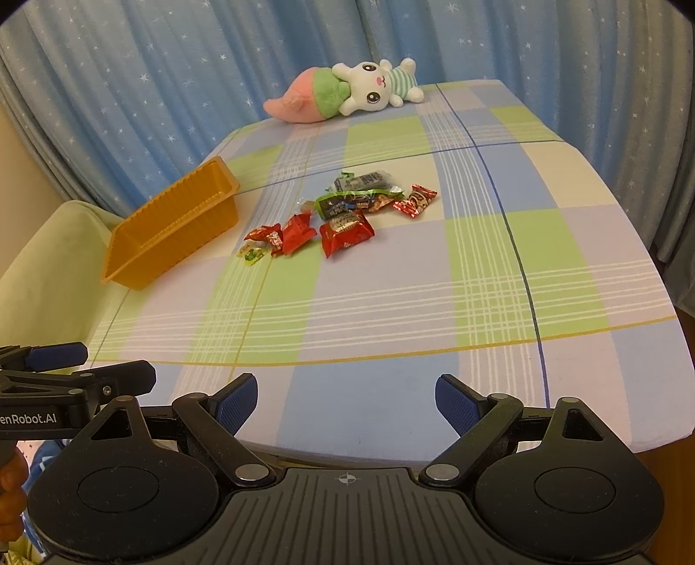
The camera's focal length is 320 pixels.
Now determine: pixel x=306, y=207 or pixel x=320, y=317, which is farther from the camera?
Pixel x=306, y=207, I'd say.
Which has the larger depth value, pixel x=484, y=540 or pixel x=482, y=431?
Pixel x=482, y=431 is further away.
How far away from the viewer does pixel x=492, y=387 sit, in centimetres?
I'd estimate 23.3 centimetres.
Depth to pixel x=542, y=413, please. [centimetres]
Roughly 8.0 centimetres.
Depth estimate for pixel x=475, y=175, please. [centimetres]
Looks like 40.3 centimetres.
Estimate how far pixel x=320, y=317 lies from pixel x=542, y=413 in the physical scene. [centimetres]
roughly 26.2 centimetres
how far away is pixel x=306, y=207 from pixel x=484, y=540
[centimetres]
It's about 44.9 centimetres.
